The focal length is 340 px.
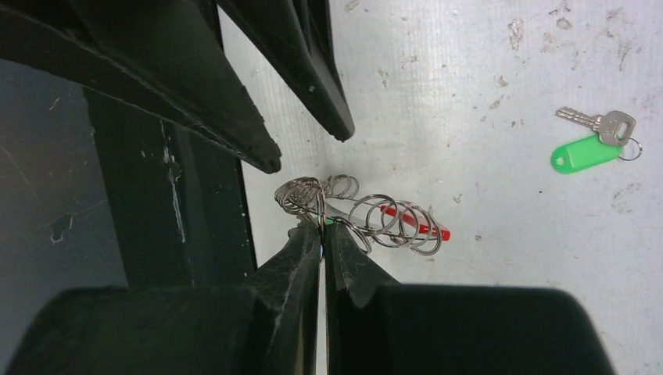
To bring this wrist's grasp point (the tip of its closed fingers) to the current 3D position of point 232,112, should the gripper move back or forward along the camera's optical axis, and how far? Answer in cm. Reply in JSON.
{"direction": "back", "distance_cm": 2.7}

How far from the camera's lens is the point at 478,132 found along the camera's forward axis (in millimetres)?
263

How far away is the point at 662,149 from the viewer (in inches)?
9.74

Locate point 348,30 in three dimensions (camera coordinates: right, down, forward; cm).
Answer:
(1.5, -12.1, 26.2)

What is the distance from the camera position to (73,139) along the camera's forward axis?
0.313 m

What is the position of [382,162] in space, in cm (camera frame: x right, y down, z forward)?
(4.4, -2.0, 27.8)

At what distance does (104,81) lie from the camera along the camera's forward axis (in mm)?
93

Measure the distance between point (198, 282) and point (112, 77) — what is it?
268 millimetres

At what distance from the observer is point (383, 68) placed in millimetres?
264

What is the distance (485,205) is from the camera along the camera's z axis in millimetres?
273

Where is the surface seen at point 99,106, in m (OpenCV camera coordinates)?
(-0.206, -0.072, 0.302)

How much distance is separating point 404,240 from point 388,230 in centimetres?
1.5

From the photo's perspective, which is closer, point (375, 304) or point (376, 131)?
point (375, 304)

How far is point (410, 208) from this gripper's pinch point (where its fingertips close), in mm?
148

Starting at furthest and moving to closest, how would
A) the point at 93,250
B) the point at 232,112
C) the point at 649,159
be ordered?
the point at 93,250 > the point at 649,159 > the point at 232,112

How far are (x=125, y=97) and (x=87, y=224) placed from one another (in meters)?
0.296

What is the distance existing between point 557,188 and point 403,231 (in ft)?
0.407

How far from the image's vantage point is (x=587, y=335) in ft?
0.102

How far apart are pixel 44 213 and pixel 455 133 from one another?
39.4 centimetres

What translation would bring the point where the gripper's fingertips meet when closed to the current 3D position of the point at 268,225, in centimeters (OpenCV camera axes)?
(-5.1, 1.6, 15.3)

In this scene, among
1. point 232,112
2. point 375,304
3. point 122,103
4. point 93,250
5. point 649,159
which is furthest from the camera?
point 93,250

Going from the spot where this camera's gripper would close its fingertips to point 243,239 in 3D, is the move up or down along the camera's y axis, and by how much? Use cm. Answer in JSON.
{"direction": "down", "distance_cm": 3.0}

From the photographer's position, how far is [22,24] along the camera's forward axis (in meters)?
0.076

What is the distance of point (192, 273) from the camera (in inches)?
12.66

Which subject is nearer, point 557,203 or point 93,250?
point 557,203

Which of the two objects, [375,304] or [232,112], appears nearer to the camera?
[375,304]

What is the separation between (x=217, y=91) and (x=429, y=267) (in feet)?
0.770
